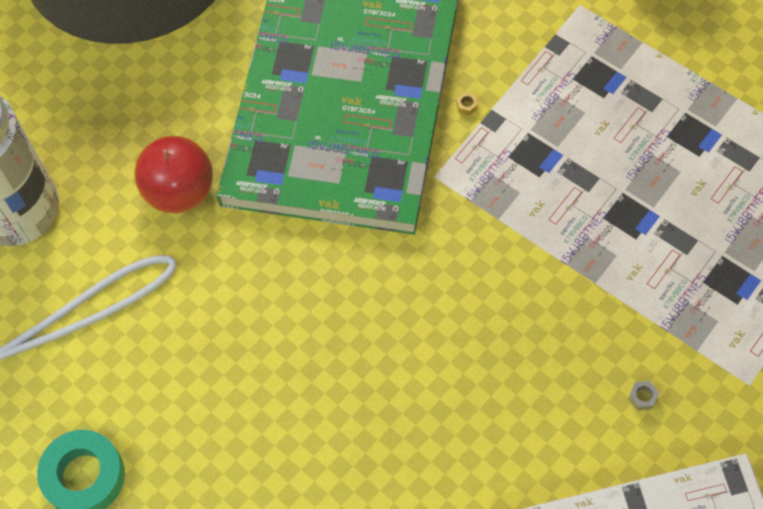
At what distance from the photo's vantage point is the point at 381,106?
1.098 metres

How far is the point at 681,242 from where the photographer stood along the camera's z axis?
1058mm

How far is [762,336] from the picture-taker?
102.2 cm

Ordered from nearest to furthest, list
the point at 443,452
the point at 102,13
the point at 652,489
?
1. the point at 652,489
2. the point at 443,452
3. the point at 102,13

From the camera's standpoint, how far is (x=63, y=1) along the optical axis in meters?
1.109

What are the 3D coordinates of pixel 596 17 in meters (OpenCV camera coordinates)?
(0.185, -0.204, 1.150)

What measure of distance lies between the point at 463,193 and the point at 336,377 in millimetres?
186

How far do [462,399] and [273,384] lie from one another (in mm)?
145

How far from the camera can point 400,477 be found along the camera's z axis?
987mm

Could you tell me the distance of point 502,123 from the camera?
3.640 feet

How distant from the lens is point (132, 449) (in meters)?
1.004

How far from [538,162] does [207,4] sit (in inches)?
12.69

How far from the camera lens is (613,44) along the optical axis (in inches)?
44.80

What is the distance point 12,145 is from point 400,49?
1.097 ft

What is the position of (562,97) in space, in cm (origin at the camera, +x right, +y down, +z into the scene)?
(15.1, -13.1, 111.8)

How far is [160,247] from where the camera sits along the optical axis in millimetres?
1073

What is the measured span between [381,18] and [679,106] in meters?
0.260

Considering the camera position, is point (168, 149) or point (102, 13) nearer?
point (168, 149)

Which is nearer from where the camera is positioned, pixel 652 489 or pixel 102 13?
pixel 652 489

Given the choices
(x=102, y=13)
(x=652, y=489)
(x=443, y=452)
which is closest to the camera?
(x=652, y=489)

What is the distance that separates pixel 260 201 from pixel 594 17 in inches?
13.14

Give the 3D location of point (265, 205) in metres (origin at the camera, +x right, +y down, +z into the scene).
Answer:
(-0.093, -0.039, 1.074)
